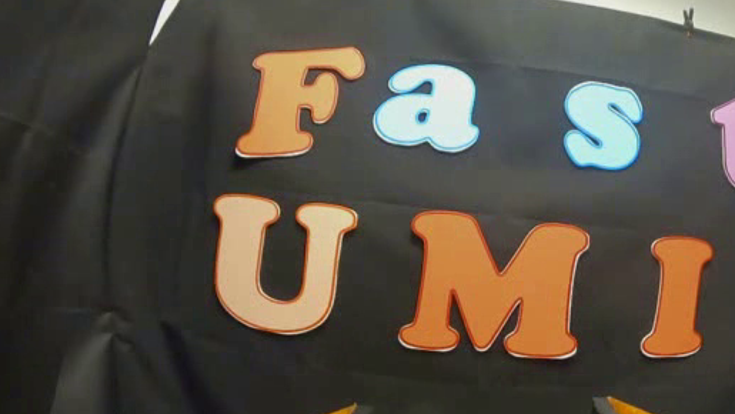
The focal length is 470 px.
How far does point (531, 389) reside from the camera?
79.2cm

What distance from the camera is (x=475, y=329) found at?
83.1cm

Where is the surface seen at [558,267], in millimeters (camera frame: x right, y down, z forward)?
(364, 135, 815)

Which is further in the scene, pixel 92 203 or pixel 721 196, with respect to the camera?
pixel 92 203

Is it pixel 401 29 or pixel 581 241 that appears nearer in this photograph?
pixel 581 241

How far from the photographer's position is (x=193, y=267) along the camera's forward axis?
3.204 ft

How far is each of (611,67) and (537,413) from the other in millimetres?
886

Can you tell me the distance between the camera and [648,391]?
2.337 ft

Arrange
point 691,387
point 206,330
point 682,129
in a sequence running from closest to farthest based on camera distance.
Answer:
1. point 691,387
2. point 682,129
3. point 206,330

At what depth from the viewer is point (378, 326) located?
34.26 inches

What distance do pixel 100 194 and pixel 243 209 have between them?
36.0 cm

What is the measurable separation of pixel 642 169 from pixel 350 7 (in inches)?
32.46

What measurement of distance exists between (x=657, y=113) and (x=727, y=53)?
1.047ft

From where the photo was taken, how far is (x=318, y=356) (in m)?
0.889

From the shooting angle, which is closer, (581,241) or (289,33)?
(581,241)

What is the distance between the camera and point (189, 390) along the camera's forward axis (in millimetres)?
948

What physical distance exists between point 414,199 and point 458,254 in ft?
0.501

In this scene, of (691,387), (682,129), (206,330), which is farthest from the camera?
(206,330)

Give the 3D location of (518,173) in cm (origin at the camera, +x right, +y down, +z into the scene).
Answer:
(30.0, -7.7, 87.4)

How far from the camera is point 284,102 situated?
1.006 meters

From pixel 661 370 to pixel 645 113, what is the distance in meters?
0.627

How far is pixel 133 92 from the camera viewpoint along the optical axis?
3.293ft

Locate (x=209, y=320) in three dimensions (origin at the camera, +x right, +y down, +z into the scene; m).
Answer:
(-0.364, 0.279, 0.954)
